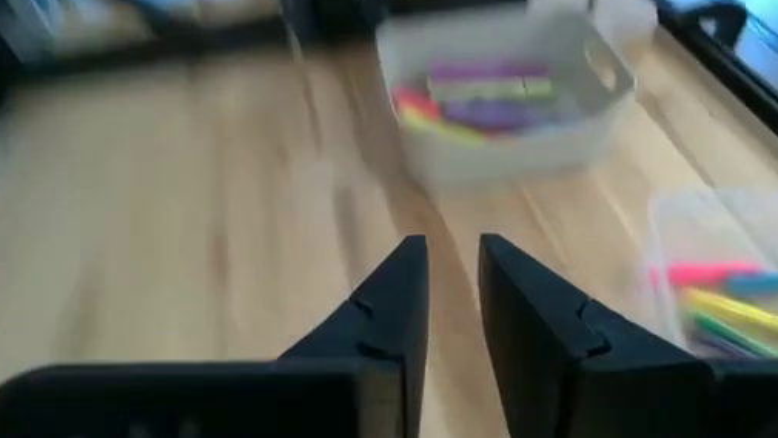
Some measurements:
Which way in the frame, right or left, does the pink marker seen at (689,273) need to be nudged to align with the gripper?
left
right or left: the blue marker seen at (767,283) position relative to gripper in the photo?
right
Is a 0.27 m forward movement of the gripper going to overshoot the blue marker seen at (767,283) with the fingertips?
Yes
